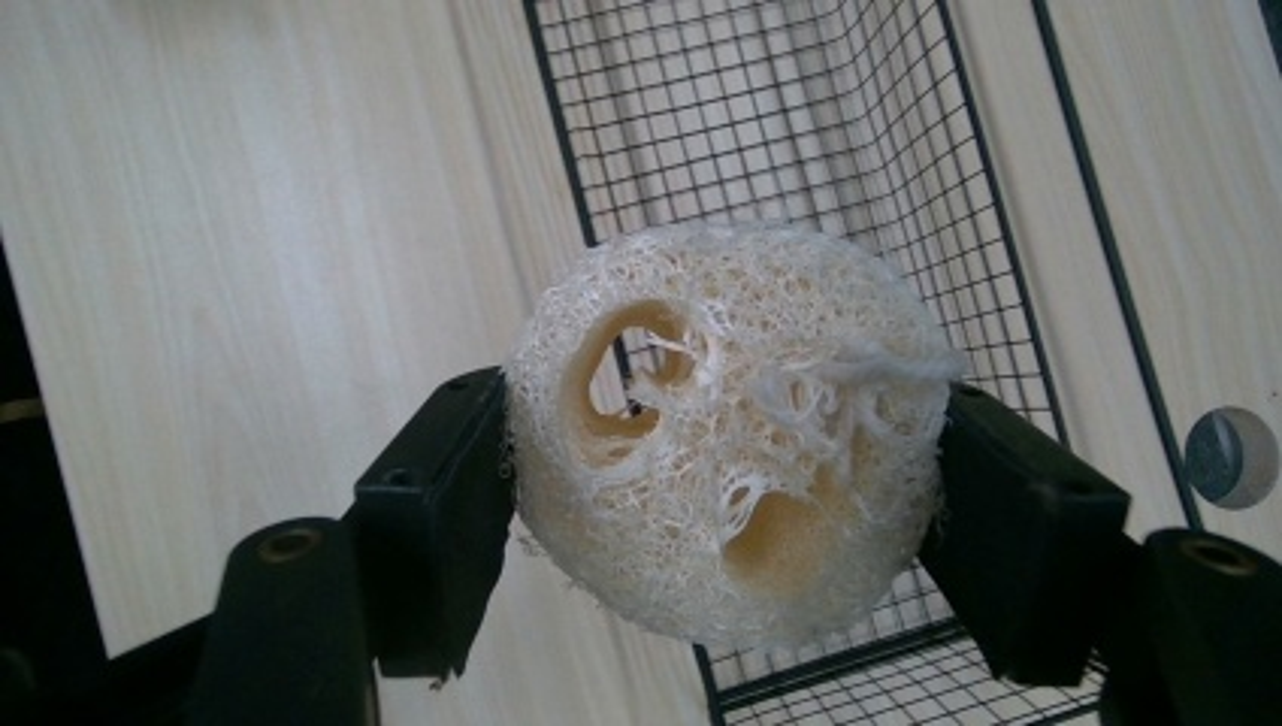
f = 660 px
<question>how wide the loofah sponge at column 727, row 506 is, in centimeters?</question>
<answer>~5.8 centimeters</answer>
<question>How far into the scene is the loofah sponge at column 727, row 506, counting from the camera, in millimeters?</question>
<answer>~83 millimeters</answer>
